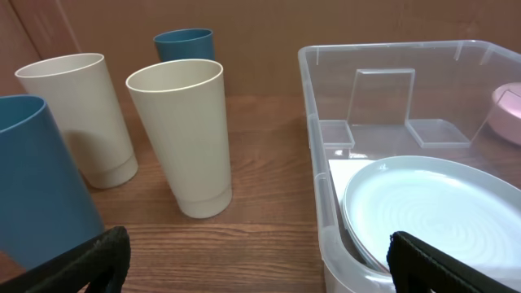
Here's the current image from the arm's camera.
Which object has the smaller distance to the gripper's fingertips, the beige cup seen at 187,93 or the blue cup seen at 50,216? -> The beige cup.
Would getting the beige cup seen at 187,93 to the container seen at 400,102 involve moving it closer to the camera or farther from the camera? -> Farther.
From the viewpoint of the camera, is the beige cup seen at 187,93 to the right or left of the container seen at 400,102? -> Left.
To get the container seen at 400,102 onto the blue cup seen at 50,216, is the required image direction down or up? -> Down.
